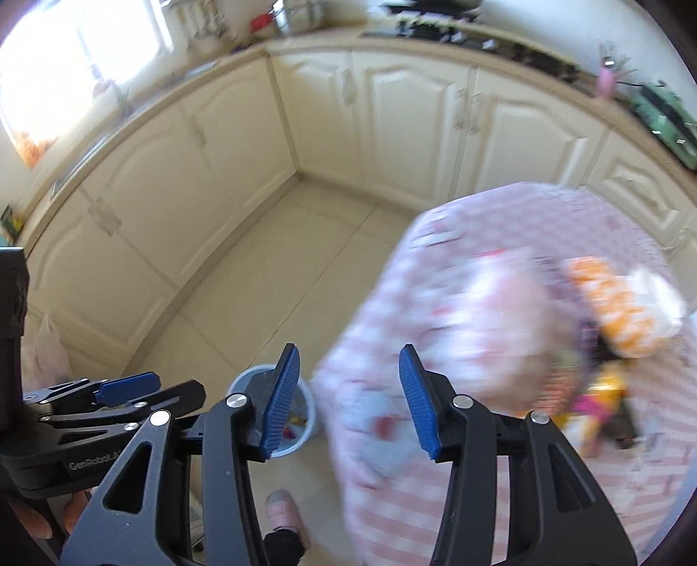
Input: How far from the camera would you say point (532,270) is? In metres, please.
Output: 0.167 m
Input: So is point (372,183) further from the camera than 2.2 m, would you say?
Output: No
Input: In this picture, how far from the camera is point (176,201)? In metres, please.
Output: 0.817 m
Input: Seen from the camera, which is farther off, point (282,236) or point (543,120)?
Output: Point (282,236)
Input: Which is the more faraway one, point (236,281) or point (229,128)?
Output: Point (236,281)
Input: What's the spatial distance between point (282,236) and point (176,201)? In metres, please.
Output: 0.520 m
Input: Report the point-to-point distance between point (532,270) and point (372,183). In metres, please.
Output: 1.045 m
